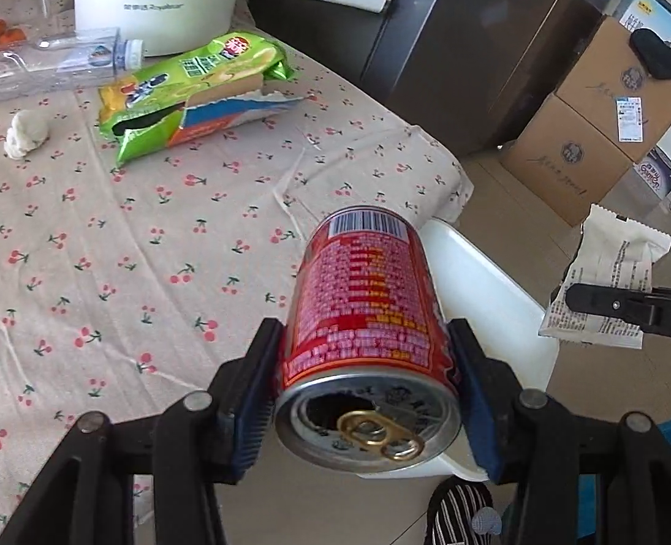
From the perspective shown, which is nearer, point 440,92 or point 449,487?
point 449,487

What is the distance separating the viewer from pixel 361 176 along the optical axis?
0.33 meters

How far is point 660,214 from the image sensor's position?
1506 millimetres

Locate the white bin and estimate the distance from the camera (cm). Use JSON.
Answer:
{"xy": [492, 290], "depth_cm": 41.0}

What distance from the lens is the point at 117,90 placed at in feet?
0.98

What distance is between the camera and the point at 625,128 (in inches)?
29.87

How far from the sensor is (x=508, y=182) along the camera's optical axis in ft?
3.39

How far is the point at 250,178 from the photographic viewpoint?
11.57 inches

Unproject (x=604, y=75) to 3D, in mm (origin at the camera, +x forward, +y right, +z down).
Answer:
(715, 721, -516)

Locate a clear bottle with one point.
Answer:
[43, 63]

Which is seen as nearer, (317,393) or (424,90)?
(317,393)

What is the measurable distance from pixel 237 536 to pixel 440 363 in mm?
466

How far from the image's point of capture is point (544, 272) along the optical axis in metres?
0.85

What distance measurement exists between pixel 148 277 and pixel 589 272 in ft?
0.95

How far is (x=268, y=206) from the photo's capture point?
0.28 m

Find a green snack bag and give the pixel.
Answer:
(196, 93)

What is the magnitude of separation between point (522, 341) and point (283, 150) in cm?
34.3

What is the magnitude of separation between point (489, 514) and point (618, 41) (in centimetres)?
109.5

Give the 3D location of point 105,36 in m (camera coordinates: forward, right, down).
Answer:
(0.263, -0.233, -0.220)

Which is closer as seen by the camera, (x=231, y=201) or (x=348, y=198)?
(x=231, y=201)

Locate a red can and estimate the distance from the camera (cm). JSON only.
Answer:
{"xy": [366, 337], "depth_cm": 8.9}

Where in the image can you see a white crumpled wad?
(26, 132)
